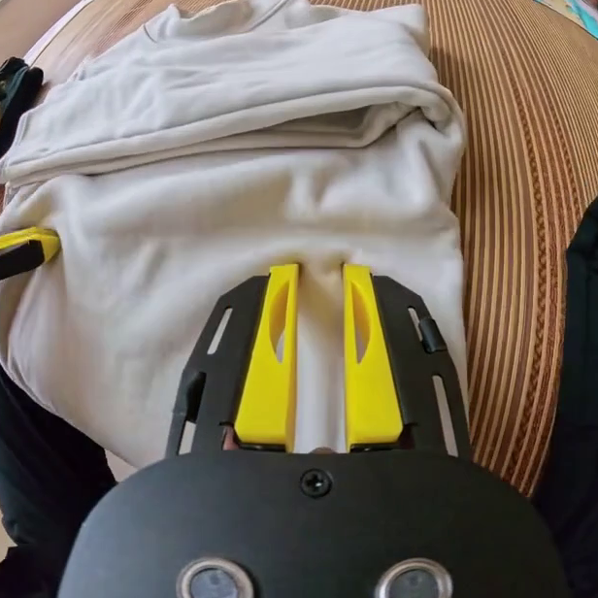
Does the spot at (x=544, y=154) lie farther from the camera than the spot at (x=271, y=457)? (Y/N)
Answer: Y
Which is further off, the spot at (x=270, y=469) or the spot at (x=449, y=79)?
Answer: the spot at (x=449, y=79)
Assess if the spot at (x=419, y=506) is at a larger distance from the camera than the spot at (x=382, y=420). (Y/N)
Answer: N
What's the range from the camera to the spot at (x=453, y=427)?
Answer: 60 mm
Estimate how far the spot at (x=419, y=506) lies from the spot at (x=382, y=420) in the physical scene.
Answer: 25 mm
